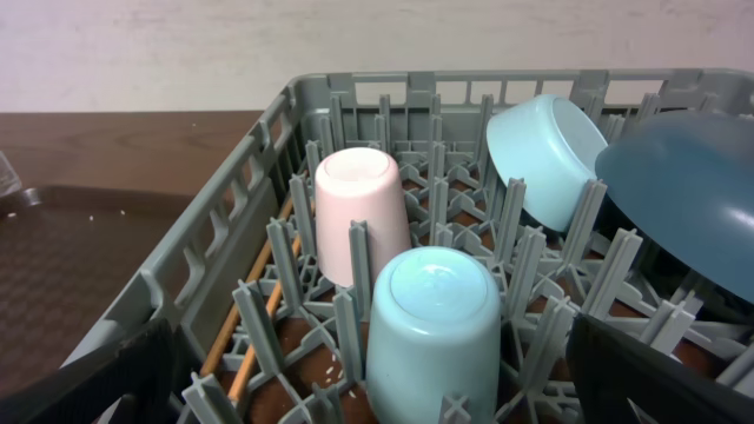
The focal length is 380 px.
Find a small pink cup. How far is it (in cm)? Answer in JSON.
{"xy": [357, 178], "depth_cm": 25.0}
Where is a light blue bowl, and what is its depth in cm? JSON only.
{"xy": [546, 140], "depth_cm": 27.9}
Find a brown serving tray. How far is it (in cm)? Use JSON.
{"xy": [83, 234], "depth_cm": 38.4}
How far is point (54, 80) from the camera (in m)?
0.640
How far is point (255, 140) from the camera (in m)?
0.331
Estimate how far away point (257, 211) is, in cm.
32.8
